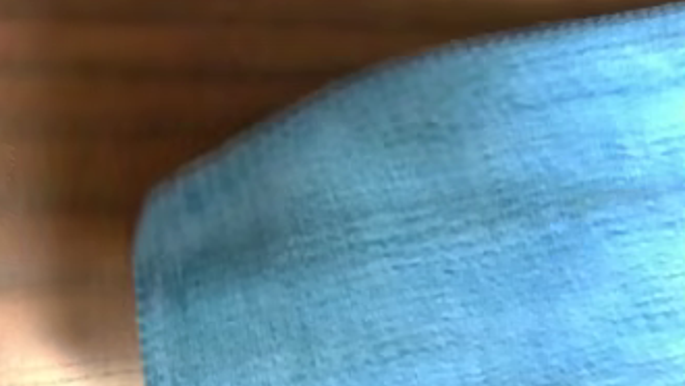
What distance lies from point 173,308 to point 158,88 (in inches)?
1.52

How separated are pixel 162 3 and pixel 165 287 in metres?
0.049

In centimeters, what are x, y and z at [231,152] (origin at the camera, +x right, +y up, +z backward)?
(-2.0, 0.7, -12.0)

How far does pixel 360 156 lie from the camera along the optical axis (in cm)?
12.1

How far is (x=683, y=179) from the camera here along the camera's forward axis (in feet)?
0.451

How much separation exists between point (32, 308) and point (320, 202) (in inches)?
2.18

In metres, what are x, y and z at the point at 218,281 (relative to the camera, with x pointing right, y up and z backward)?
(-0.022, -0.016, -0.117)

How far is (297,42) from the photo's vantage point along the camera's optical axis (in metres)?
0.121

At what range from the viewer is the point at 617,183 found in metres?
0.134

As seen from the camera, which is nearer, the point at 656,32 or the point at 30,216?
the point at 30,216

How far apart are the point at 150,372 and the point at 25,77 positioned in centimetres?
5.5

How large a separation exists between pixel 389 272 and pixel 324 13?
4.8cm

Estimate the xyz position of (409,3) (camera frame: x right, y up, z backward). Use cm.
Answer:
(1.2, 3.4, -12.5)

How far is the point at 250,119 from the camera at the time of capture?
121 mm

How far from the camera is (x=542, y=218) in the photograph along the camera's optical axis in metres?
0.130

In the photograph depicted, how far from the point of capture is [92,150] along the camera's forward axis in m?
0.116

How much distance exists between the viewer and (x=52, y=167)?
114mm

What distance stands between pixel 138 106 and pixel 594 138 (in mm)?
85

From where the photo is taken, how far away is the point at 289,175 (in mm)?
119
